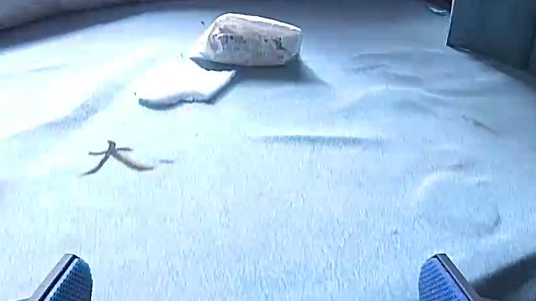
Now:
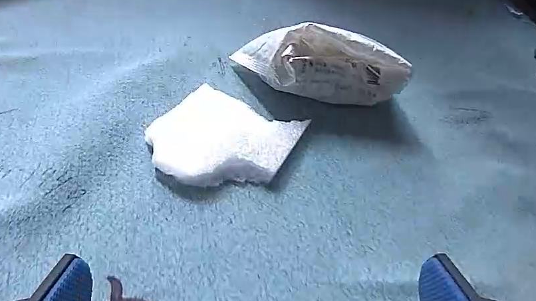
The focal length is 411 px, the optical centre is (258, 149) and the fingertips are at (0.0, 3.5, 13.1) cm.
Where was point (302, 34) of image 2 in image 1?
[225, 22]
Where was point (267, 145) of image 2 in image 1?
[206, 83]
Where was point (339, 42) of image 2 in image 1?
[248, 23]
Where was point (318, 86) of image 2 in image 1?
[240, 53]
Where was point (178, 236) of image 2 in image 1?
[150, 124]
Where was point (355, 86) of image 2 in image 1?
[267, 52]
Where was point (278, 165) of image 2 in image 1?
[214, 92]
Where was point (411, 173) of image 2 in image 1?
[309, 92]
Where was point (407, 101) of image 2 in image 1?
[313, 61]
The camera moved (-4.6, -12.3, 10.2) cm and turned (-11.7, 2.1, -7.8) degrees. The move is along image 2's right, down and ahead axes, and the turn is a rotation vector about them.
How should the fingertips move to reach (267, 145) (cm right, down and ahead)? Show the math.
Match in image 1: (206, 83)
Lens distortion: small
With the camera's turn undone = (206, 83) rotated by (11.7, -2.1, 7.8) degrees = (203, -16)
Parallax in y = -16 - 145 = -161 px
Pixels from centre = -16 - 149 = -165 px
Depth = (focal length · move down - pixels from centre · move ahead) / parallax = (411 · (-12.3) - (-165) · 10.2) / (-161) = (-5055.3 - (-1683)) / (-161) = -3372.3 / (-161) = 20.9 cm
Right of the camera = (x - centre x) · depth / focal length = (267 - 258) · 20.9 / 411 = 0.5 cm
Down from the camera = (y - centre y) · depth / focal length = (145 - 149) · 20.9 / 411 = -0.2 cm
From the fingertips = (right, down, depth) - fingertips = (0.5, -0.2, 20.9) - (0.0, 3.5, 13.1) = (0.5, -3.7, 7.8) cm
Between the fingers? no
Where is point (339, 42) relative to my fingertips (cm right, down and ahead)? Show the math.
Match in image 1: (248, 23)
Lens distortion: small
With the camera's turn undone = (248, 23) rotated by (11.7, -2.1, 7.8) degrees = (256, -78)
Parallax in y = -78 - 42 = -120 px
Pixels from centre = -78 - 149 = -227 px
Depth = (focal length · move down - pixels from centre · move ahead) / parallax = (411 · (-12.3) - (-227) · 10.2) / (-120) = (-5055.3 - (-2315.4)) / (-120) = -2739.9 / (-120) = 22.8 cm
Right of the camera ≈ 4.7 cm
Down from the camera ≈ -6.2 cm
From the fingertips = (right, down, depth) - fingertips = (4.7, -6.2, 22.8) - (0.0, 3.5, 13.1) = (4.7, -9.7, 9.7) cm
Between the fingers? no
